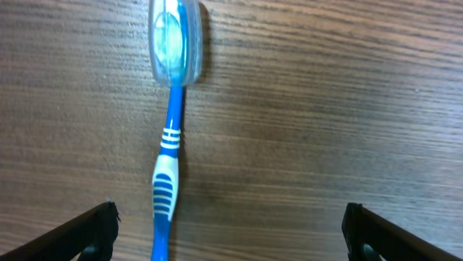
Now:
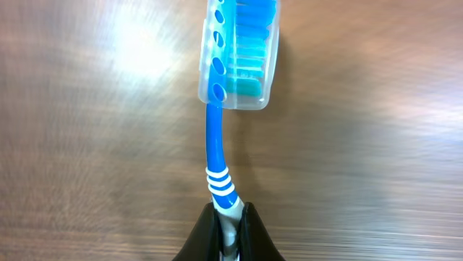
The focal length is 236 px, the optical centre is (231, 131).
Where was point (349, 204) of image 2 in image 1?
[396, 155]
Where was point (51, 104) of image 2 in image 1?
[102, 49]
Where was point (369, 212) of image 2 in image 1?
[417, 164]
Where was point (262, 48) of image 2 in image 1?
moved
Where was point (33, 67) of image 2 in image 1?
[86, 11]
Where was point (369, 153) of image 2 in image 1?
[422, 100]
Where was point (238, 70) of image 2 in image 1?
moved
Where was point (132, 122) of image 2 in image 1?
hidden
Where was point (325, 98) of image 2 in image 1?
[378, 39]
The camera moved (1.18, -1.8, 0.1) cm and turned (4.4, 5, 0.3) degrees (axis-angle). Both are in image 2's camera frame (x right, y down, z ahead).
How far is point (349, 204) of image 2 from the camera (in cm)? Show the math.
Same point in image 1: (396, 155)
Lens distortion: small
Without the rotation = (396, 155) rotated by (-4.4, -5, -0.3) degrees = (369, 171)
Disparity in y = 171 - 204 = -33 px
Pixels from centre = 171 - 131 = 40 px
Depth = (focal length × move down - pixels from centre × move ahead) / disparity = (236 × (-1.8) - 40 × 0.1) / (-33) = (-424.8 - 4) / (-33) = -428.8 / (-33) = 13.0 cm
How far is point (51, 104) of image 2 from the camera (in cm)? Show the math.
Same point in image 1: (102, 49)
Lens distortion: small
Without the rotation = (102, 49) rotated by (-4.4, -5, -0.3) degrees = (77, 66)
Disparity in y = 66 - 104 = -38 px
Pixels from centre = 66 - 131 = -65 px
Depth = (focal length × move down - pixels from centre × move ahead) / disparity = (236 × (-1.8) - (-65) × 0.1) / (-38) = (-424.8 - (-6.5)) / (-38) = -418.3 / (-38) = 11.0 cm
